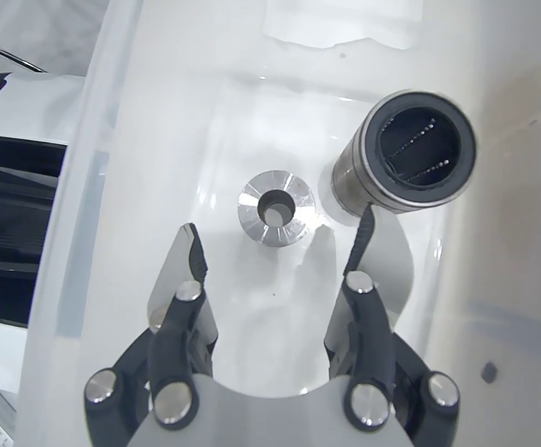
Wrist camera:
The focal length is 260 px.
**If I'm looking through this camera, how far away is point <231, 13>?
Options: 1.3cm | 13.2cm | 6.0cm | 2.8cm**
13.2cm

**How much extra distance from the camera does point <323, 374> have compared with point <531, 33>?
Options: 7.4cm | 13.0cm**
7.4cm

**Is it point <368, 21> or point <224, 205> that's farther from the camera?
Options: point <368, 21> | point <224, 205>**
point <224, 205>

